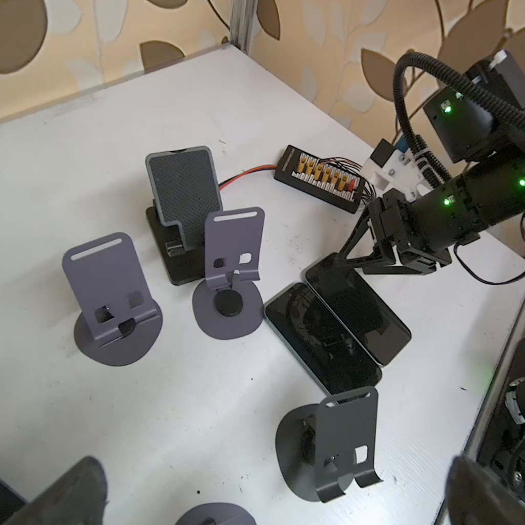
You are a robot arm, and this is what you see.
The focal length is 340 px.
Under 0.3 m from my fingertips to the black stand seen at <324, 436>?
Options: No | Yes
Yes
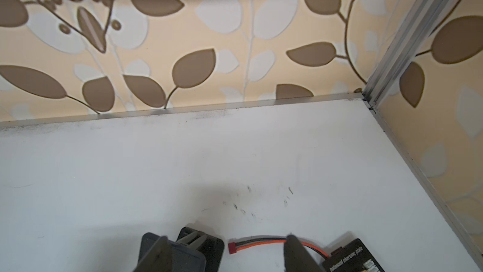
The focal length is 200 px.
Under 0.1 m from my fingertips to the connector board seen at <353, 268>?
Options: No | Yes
No
